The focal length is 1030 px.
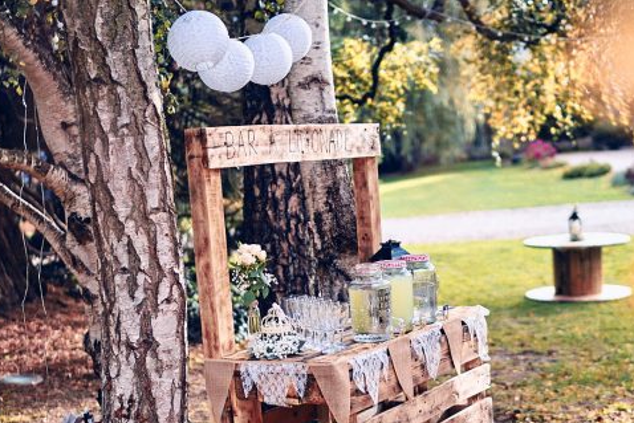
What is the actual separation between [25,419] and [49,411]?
0.27 meters

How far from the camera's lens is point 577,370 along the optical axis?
881 cm

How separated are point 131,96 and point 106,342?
112 cm

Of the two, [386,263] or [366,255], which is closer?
[386,263]

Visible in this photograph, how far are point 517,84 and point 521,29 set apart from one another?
0.69 meters

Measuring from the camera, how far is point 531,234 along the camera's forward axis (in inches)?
687

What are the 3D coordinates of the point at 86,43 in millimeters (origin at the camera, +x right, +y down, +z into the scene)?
(-1006, -734, 4651)

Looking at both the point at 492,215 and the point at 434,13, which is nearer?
the point at 434,13

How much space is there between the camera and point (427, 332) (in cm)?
491

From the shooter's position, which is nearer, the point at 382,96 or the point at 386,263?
the point at 386,263

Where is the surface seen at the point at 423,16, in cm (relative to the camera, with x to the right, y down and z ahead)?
(106, -191, 1026)

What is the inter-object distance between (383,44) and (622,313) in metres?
4.02

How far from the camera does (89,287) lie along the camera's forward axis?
588 centimetres

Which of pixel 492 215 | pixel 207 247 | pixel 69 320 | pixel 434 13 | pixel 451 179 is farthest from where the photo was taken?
pixel 451 179

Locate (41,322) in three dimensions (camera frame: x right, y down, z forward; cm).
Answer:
(-313, 128, 1188)

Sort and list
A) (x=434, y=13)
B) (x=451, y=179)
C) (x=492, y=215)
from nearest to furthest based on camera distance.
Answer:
(x=434, y=13), (x=492, y=215), (x=451, y=179)

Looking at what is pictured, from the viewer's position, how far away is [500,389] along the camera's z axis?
27.6ft

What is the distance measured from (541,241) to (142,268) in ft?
26.1

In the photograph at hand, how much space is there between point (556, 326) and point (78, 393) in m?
4.91

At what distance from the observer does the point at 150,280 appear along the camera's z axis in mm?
4678

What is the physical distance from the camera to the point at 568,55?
1015 cm

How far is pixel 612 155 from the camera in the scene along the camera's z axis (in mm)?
29948

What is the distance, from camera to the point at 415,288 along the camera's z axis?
5111 mm
